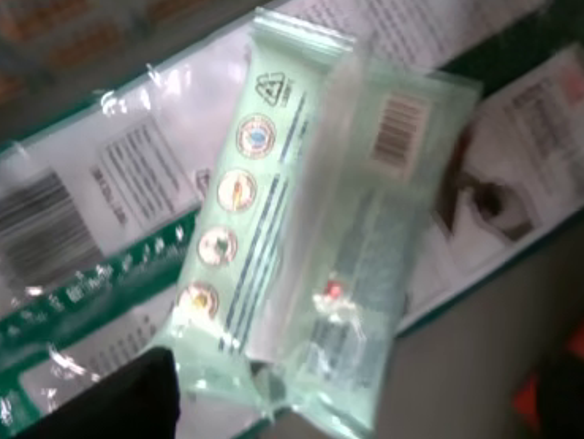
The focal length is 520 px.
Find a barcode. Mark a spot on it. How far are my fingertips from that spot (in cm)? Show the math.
Where the fingertips would meet: at (351, 374), depth ≈ 9.5 cm
Barcode: at (30, 222), depth ≈ 17.9 cm
Forward = object depth - fingertip depth = 17.9 - 9.5 = 8.4 cm
Right of the fingertips ≈ -11.4 cm
Down from the fingertips ≈ -2.3 cm
Straight-line distance = sqrt(forward^2 + right^2 + down^2) = sqrt(8.4^2 + (-11.4)^2 + (-2.3)^2) = 14.3 cm
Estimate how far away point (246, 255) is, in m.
0.17
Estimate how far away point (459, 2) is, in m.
0.20
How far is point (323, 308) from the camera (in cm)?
17.4
